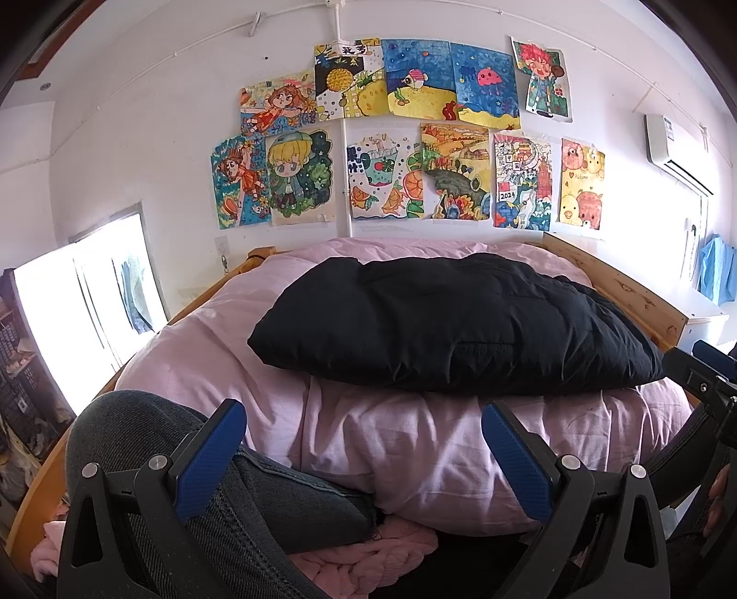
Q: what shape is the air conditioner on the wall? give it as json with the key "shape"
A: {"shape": "rectangular box"}
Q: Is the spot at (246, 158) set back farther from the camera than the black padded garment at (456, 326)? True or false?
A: true
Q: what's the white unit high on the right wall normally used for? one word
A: cooling
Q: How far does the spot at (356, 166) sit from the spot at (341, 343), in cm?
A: From the spot at (341, 343) to the spot at (356, 166) it is 86.1 cm.
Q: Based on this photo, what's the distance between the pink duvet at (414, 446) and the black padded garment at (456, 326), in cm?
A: The actual distance between the pink duvet at (414, 446) and the black padded garment at (456, 326) is close to 12.4 cm.
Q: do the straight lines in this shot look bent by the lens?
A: yes, there's a strong fisheye curve, especially toward the edges.
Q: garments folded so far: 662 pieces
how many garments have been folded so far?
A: 662 pieces have been folded so far.
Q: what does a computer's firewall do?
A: filters network traffic
